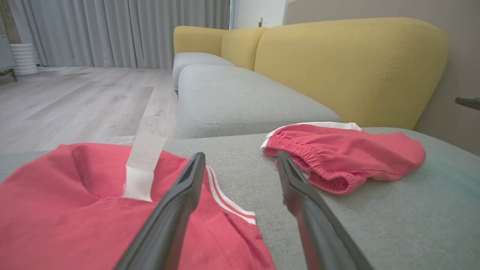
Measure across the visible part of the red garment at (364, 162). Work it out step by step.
Physical span ≈ 22.3 cm
Opposite edges: (265, 154), (419, 167)
Span in the image = √((419 − 265)² + (167 − 154)²) = 155 px
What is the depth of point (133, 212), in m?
0.135
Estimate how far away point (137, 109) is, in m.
1.404
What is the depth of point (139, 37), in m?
2.817
